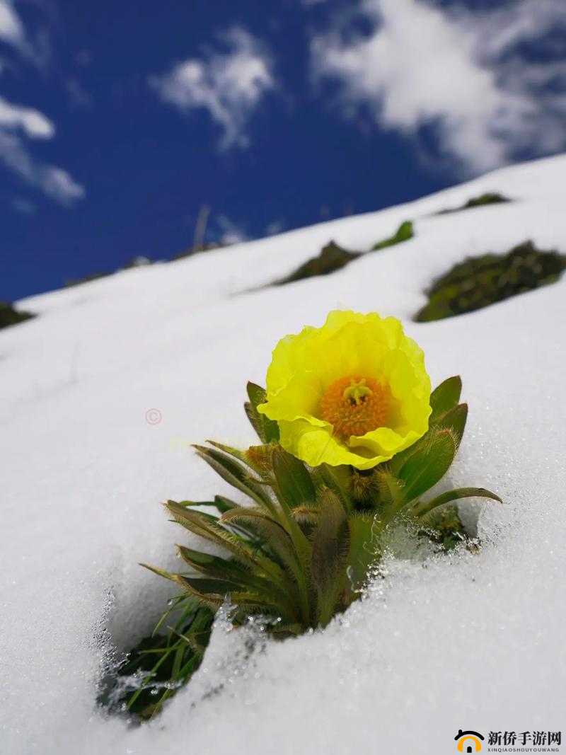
Q1. depth from camera for the yellow flower at <348, 391>
[cm] Use a full sentence.
A1. From the lens, the yellow flower at <348, 391> is about 30.3cm away.

Q2. What's the spatial distance between the green leaf at <329, 556> and the orange flower center at <354, 405> (cm)? Use a full sentence.
A2. The distance separating the green leaf at <329, 556> and the orange flower center at <354, 405> is roughly 7.5cm.

Q3. Ranking the green leaf at <329, 556> and the spot at <114, 620> by distance from the camera, which comes out farther? Use a full sentence.
A3. Between the green leaf at <329, 556> and the spot at <114, 620>, the more distant from the lens is the spot at <114, 620>.

Q4. how far away is the orange flower center at <354, 405> from the camera in this shot
[cm] Use a full sentence.
A4. The camera depth at the orange flower center at <354, 405> is 30.0cm.

Q5. What's the z-distance of the spot at <317, 352> from the camera (cm)? Use a full sentence.
A5. The distance from the camera to the spot at <317, 352> is 30.8cm.

